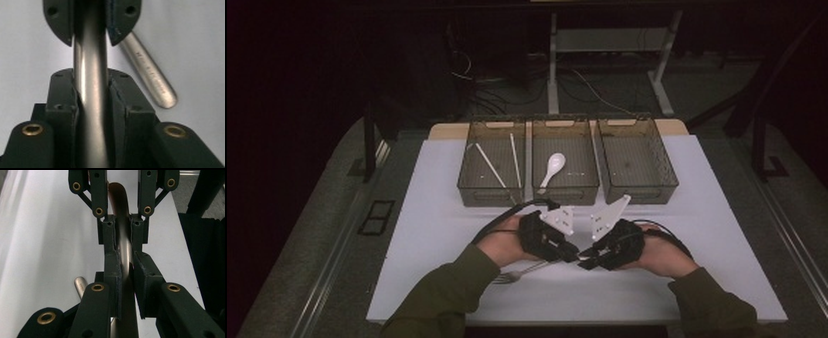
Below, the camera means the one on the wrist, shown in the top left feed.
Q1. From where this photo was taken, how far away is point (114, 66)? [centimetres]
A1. 16 cm

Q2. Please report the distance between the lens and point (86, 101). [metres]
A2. 0.09 m

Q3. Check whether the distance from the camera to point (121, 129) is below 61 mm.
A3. no

